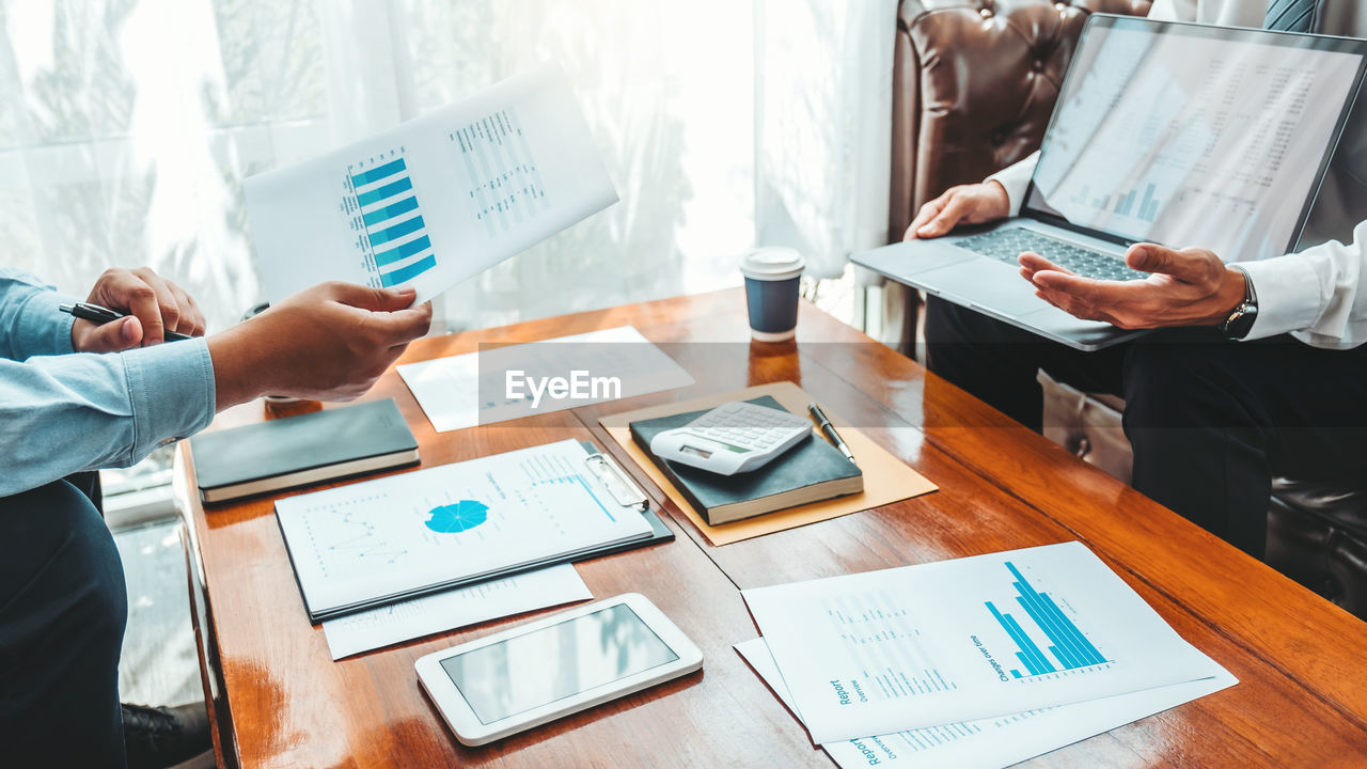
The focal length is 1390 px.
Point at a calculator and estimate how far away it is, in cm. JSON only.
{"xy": [732, 438], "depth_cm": 123.9}
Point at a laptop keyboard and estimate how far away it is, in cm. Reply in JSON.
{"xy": [1051, 252], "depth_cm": 163.1}
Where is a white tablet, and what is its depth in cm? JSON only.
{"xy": [555, 667], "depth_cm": 99.2}
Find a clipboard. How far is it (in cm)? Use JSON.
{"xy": [595, 466], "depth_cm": 126.0}
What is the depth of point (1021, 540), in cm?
114.7
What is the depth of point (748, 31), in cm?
203.1
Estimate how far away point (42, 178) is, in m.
1.645
